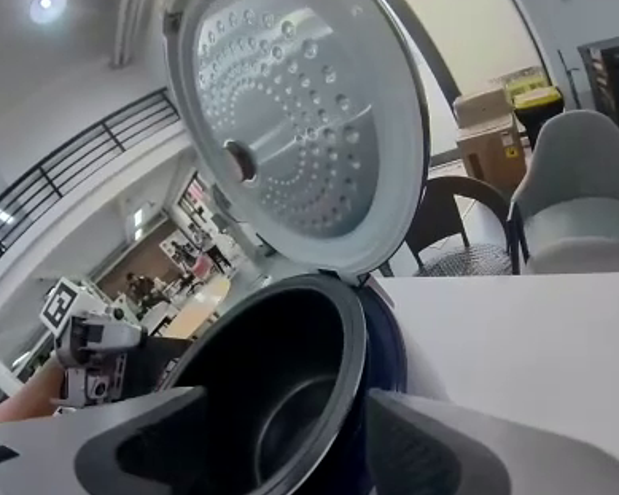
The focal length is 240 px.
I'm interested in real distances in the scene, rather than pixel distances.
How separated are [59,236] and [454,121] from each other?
21.372ft

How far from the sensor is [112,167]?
376.2cm

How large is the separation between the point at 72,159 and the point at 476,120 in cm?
642.2

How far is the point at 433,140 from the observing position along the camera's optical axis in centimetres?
310.3

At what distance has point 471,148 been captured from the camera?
1.992 m

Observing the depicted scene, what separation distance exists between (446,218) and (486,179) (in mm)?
1524

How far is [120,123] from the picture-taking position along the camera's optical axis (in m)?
4.040

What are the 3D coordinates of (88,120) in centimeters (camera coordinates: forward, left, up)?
(361.6, 445.3, 281.5)

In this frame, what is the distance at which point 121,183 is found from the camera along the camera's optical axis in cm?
393.6

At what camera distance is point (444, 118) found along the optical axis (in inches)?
110.79

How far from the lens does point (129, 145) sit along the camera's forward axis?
13.784 feet

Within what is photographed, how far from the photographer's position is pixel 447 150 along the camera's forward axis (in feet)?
10.029

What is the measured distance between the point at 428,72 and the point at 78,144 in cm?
607.1

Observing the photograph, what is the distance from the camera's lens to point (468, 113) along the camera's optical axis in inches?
83.77

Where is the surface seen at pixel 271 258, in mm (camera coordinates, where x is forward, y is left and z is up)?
(4695, 744, -215)

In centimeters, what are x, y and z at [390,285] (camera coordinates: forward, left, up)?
(51.9, -17.9, -8.1)

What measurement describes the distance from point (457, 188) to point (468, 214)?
130.5 centimetres
